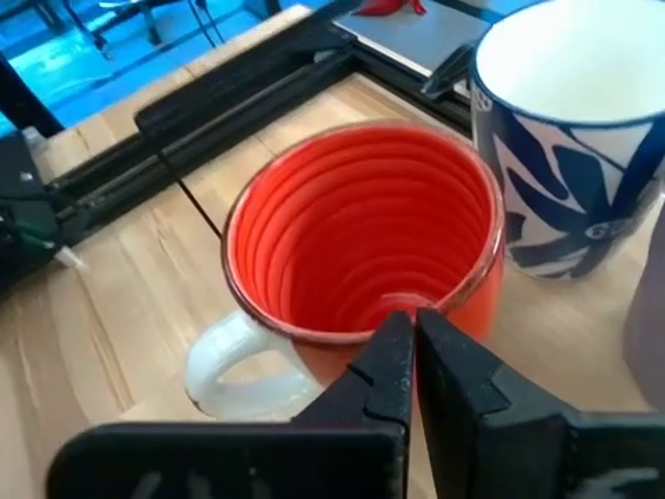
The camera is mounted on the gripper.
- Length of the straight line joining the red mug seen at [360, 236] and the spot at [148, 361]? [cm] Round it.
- 20 centimetres.
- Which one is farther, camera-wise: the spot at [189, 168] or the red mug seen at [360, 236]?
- The spot at [189, 168].
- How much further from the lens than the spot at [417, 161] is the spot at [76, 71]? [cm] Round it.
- 246 centimetres.
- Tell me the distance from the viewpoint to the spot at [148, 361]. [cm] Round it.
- 31 centimetres.
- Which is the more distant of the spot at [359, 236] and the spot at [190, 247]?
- The spot at [190, 247].
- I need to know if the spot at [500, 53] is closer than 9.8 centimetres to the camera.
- Nope.
